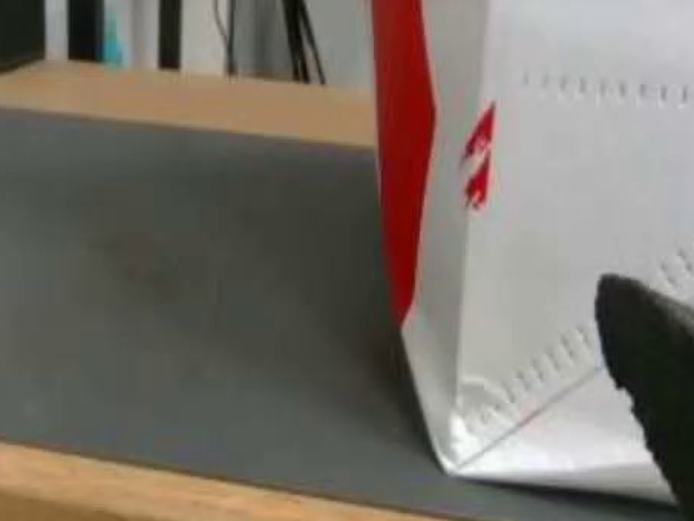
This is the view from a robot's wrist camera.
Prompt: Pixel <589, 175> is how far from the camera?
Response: approximately 240 mm

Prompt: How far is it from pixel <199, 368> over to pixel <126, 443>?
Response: approximately 53 mm

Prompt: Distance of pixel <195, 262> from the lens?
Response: approximately 395 mm

